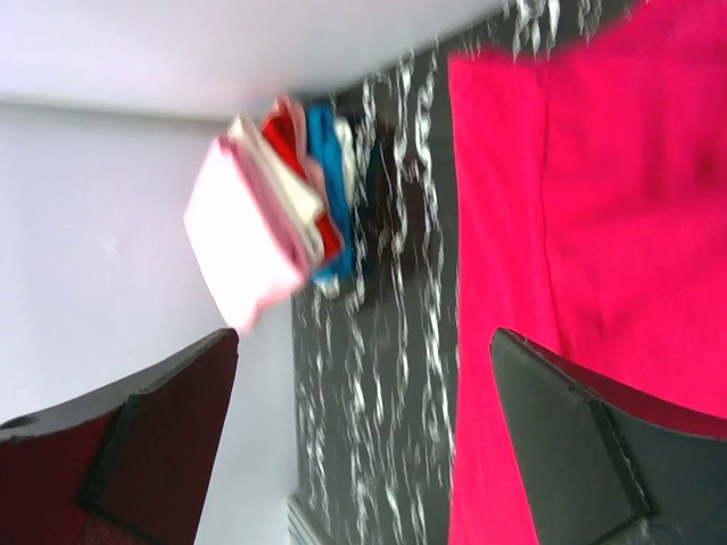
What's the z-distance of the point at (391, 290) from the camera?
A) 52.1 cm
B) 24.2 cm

A)

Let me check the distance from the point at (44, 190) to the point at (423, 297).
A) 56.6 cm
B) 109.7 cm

A)

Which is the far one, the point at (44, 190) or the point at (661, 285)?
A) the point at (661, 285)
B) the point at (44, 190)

B)

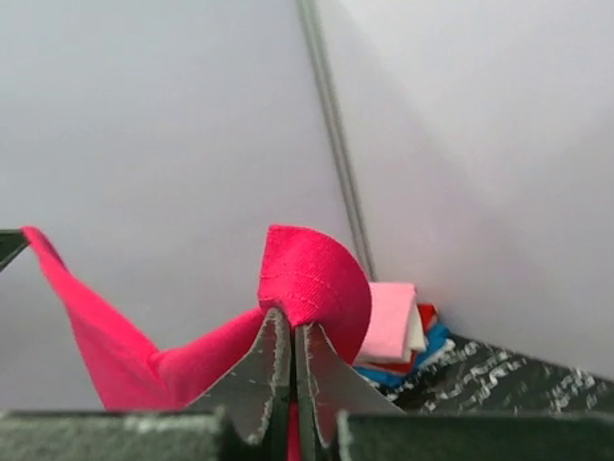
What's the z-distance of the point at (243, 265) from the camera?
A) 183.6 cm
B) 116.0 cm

B)

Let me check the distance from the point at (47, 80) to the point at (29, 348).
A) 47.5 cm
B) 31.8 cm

A)

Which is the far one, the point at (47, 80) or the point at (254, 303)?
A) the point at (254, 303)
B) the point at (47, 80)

A)

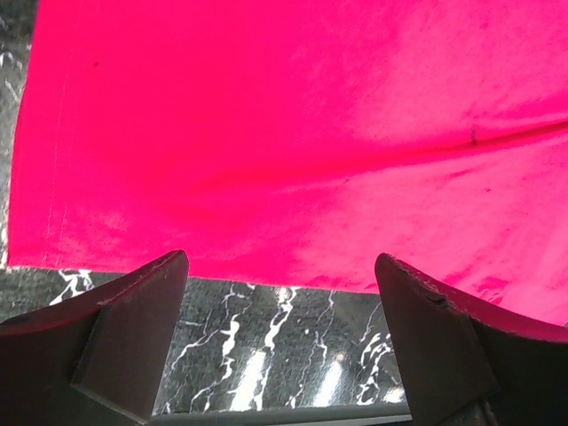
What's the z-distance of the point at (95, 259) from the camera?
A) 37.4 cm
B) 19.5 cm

B)

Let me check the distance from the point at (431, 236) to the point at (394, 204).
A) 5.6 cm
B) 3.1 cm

A)

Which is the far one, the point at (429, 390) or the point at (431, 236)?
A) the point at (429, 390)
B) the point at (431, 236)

B)

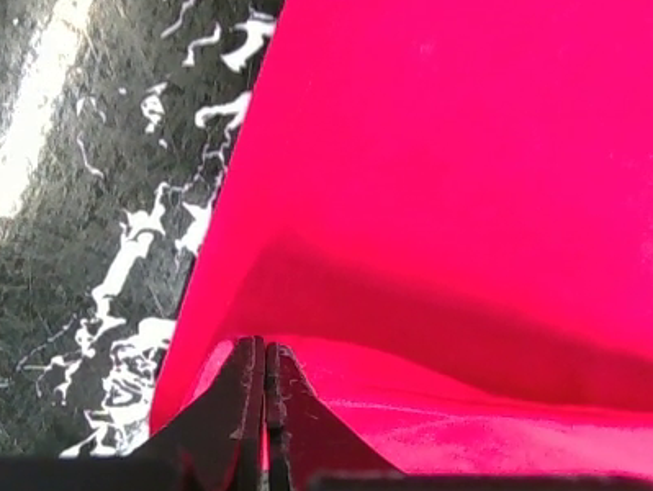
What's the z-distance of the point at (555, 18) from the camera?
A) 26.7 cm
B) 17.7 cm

B)

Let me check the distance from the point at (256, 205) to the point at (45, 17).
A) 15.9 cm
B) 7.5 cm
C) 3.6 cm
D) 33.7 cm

B)

